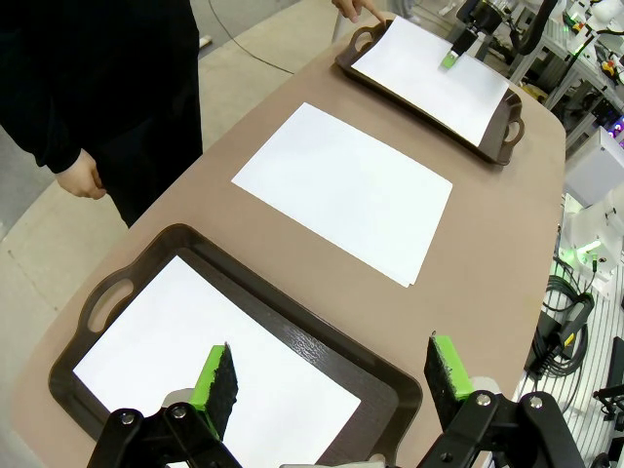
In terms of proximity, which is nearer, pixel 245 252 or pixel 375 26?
pixel 245 252

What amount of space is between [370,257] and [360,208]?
0.259 feet

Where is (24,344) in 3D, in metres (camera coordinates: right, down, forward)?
(-1.202, 0.452, 1.081)

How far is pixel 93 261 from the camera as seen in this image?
1295 millimetres

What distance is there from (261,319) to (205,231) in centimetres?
14.2

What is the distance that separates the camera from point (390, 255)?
493 millimetres

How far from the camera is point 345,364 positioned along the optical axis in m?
0.41

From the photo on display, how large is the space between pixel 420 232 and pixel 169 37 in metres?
0.52

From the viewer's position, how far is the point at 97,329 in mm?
379

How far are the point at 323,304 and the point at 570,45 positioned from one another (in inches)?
90.55

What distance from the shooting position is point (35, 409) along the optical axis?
0.32 meters

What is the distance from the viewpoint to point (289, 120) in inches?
22.45

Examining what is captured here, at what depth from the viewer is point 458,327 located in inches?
18.24

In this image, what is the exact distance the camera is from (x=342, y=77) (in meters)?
0.64

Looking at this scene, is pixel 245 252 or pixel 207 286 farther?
pixel 245 252

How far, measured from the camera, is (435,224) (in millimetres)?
529

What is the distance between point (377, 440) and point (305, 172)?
0.39 meters

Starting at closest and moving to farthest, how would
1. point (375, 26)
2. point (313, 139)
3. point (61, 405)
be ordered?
point (61, 405), point (313, 139), point (375, 26)

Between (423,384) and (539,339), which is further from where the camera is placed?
(539,339)

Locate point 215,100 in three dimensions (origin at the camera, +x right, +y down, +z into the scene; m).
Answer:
(-0.507, -0.734, 1.753)

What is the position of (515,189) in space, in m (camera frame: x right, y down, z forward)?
(0.397, -0.092, 0.599)

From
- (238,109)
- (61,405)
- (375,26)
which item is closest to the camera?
(61,405)

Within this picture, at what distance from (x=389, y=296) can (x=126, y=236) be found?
37.1 centimetres
